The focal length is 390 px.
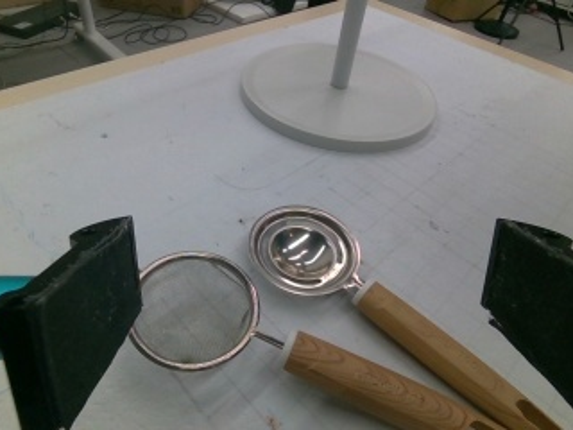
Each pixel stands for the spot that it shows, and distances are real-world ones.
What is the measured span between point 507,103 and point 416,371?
372 millimetres

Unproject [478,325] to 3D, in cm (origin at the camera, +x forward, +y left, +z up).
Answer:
(24.3, -11.9, -6.8)

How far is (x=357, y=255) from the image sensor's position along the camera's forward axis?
0.840 ft

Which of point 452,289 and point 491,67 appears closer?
point 452,289

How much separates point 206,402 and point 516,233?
0.17m

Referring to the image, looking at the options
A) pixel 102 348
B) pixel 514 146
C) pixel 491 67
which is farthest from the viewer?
pixel 491 67

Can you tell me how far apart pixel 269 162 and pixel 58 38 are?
6.269ft

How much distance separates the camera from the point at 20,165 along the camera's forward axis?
29.4cm

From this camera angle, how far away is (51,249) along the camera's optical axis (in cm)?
24.3

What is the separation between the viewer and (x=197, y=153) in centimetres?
32.9

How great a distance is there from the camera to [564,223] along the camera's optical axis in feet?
1.05

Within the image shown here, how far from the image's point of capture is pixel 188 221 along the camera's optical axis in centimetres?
27.5

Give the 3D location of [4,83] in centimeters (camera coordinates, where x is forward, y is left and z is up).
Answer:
(144.7, 108.8, 50.8)

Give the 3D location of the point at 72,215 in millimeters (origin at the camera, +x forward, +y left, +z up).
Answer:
(266, 150, -1)

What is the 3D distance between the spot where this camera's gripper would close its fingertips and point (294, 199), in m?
0.19

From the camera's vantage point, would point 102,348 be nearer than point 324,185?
Yes

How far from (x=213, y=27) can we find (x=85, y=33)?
2.169ft

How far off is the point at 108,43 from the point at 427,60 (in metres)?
1.56

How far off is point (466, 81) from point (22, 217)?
1.615 feet

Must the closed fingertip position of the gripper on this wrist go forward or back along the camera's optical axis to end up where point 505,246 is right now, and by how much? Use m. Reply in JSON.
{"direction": "back", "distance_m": 0.026}

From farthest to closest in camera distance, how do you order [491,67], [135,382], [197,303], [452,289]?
[491,67] > [452,289] > [197,303] > [135,382]

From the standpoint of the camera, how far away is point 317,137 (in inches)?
13.73

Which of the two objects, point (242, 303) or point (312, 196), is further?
point (312, 196)

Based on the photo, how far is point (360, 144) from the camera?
1.147 ft

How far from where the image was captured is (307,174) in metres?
0.33

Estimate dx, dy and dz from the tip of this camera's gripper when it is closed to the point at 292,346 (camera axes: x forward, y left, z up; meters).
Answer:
(0.078, 0.002, -0.058)

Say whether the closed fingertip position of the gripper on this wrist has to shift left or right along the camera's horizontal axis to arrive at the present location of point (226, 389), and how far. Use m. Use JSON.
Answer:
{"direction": "left", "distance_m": 0.036}
